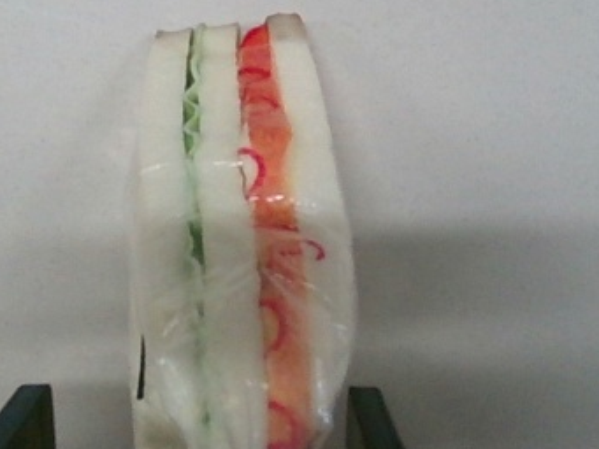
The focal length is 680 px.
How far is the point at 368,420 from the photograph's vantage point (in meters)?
0.138

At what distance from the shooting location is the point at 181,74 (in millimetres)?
176

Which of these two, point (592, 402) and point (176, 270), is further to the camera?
point (592, 402)

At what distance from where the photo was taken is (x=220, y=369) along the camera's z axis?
13.7 centimetres

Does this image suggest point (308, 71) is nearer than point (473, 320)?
Yes

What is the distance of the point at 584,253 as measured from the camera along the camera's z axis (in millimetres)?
237

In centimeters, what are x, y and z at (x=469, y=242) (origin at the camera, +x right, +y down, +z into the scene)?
(5.6, 0.6, 23.2)

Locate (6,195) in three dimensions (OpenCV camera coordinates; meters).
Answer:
(-0.094, -0.009, 0.211)

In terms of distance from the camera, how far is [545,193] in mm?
232

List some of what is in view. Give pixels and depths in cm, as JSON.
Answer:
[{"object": "wedge-shaped sandwich", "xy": [241, 290], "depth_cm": 14.0}]

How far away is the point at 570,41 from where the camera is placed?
0.736 ft

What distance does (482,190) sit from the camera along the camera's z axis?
22.9 centimetres

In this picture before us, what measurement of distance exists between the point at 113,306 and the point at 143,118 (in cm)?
8.2

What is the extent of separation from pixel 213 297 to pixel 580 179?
0.148 meters

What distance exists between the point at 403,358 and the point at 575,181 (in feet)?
0.271

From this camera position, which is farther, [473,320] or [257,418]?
[473,320]

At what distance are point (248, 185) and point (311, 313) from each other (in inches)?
1.19

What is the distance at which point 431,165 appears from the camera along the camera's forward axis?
8.89 inches
